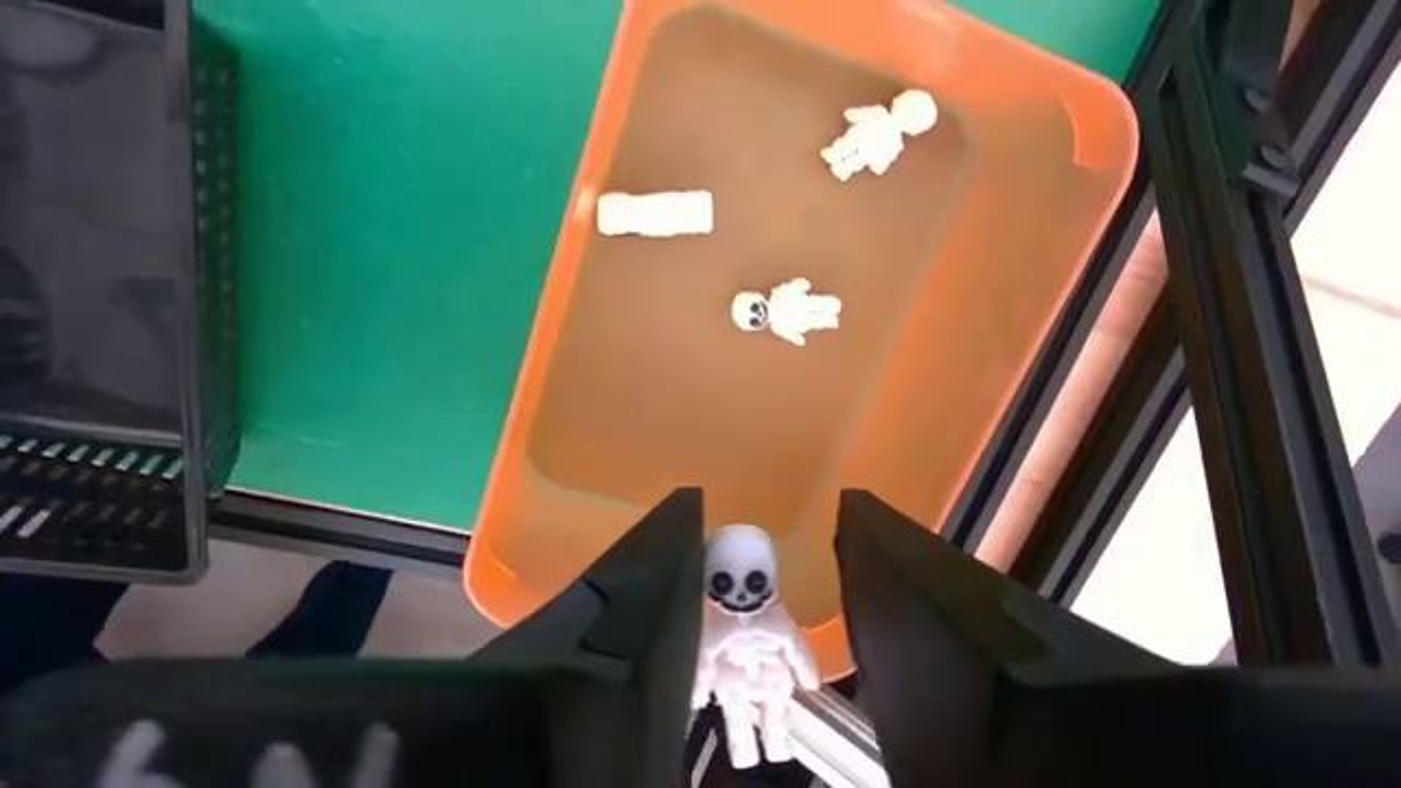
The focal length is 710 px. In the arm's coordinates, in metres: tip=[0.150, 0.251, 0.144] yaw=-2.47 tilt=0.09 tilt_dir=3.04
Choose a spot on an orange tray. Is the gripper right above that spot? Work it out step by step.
Orange tray: pixel (1029, 241)
Going straight down, the gripper lands at: (705, 281)
Offset right in the picture ≈ 0.089 m
Offset up in the picture ≈ 0.020 m
Picture right, in the arm's axes = (cos(yaw), sin(yaw)) = (cos(-2.47), sin(-2.47)) = (-0.783, -0.622)
Picture up, in the arm's axes = (-sin(yaw), cos(yaw)) = (0.622, -0.783)
Move = offset right · picture right + offset up · picture up = 0.089 · (-0.783, -0.622) + 0.020 · (0.622, -0.783) = (-0.057, -0.071) m
New position = tip + move = (0.150, 0.251) + (-0.057, -0.071) = (0.093, 0.180) m
Distance to move = √((-0.057)² + (-0.071)²) = 0.091 m
Lined up (within 0.02 m)? 0.091 ≥ 0.02, so no
